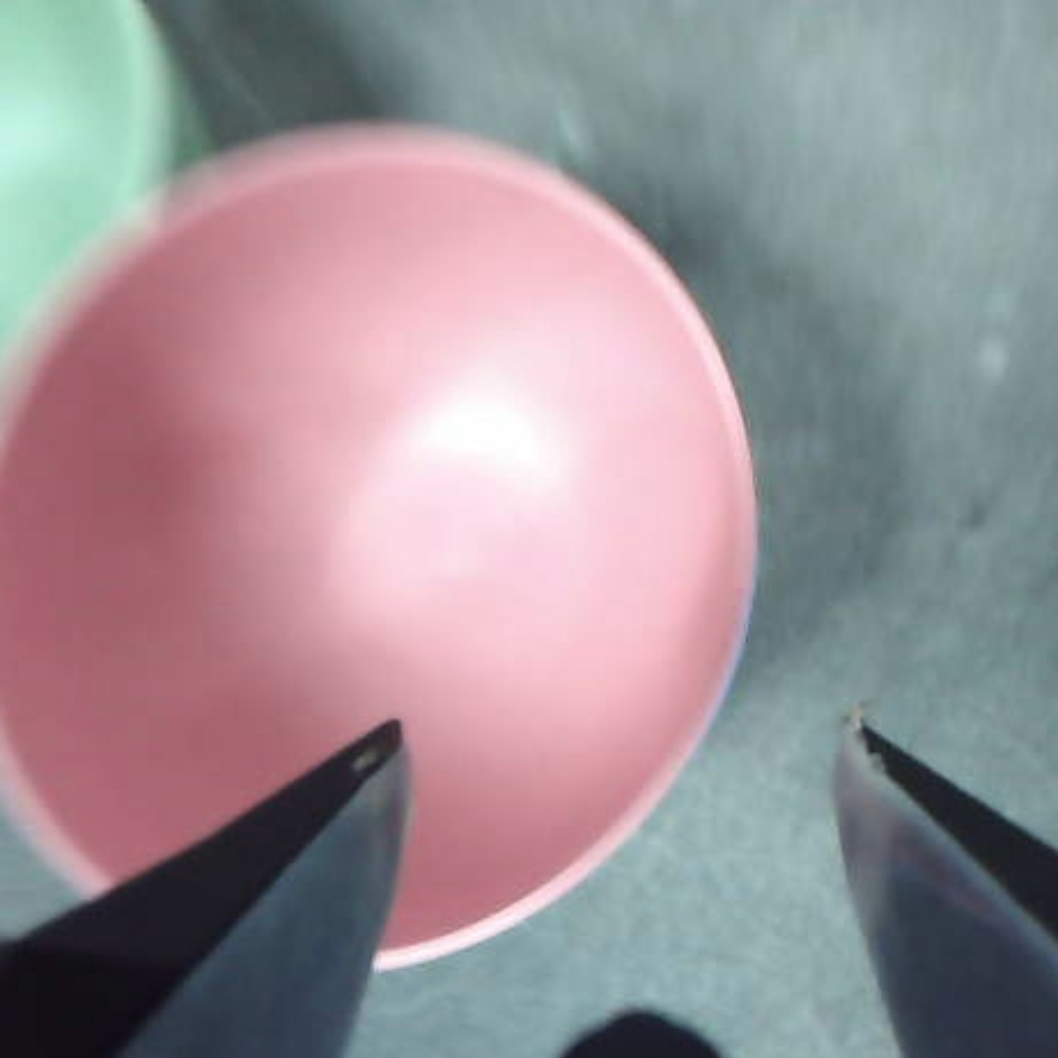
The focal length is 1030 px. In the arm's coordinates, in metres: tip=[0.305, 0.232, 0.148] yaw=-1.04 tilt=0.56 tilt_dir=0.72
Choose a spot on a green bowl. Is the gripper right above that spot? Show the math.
Green bowl: pixel (33, 115)
Where the gripper would land: (677, 744)
Offset right in the image: about -0.181 m
Offset up in the image: about 0.170 m
Image right, in the arm's axes = (cos(yaw), sin(yaw)) = (cos(-1.04), sin(-1.04)) = (0.506, -0.862)
Image up, in the arm's axes = (-sin(yaw), cos(yaw)) = (0.862, 0.506)
Move = offset right * image right + offset up * image up = -0.181 * (0.506, -0.862) + 0.170 * (0.862, 0.506) = (0.055, 0.242) m
Goal = tip + move = (0.305, 0.232) + (0.055, 0.242) = (0.360, 0.474) m
Length of the move = sqrt(0.055^2 + 0.242^2) = 0.248 m
Lined up (within 0.02 m)? 0.248 >= 0.02, so no
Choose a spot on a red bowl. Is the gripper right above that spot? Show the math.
Red bowl: pixel (379, 441)
Where the gripper would land: (677, 744)
Offset right in the image: about -0.070 m
Offset up in the image: about 0.070 m
Image right, in the arm's axes = (cos(yaw), sin(yaw)) = (cos(-1.04), sin(-1.04)) = (0.506, -0.862)
Image up, in the arm's axes = (-sin(yaw), cos(yaw)) = (0.862, 0.506)
Move = offset right * image right + offset up * image up = -0.070 * (0.506, -0.862) + 0.070 * (0.862, 0.506) = (0.025, 0.096) m
Goal = tip + move = (0.305, 0.232) + (0.025, 0.096) = (0.330, 0.328) m
Length of the move = sqrt(0.025^2 + 0.096^2) = 0.099 m
Lined up (within 0.02 m)? 0.099 >= 0.02, so no
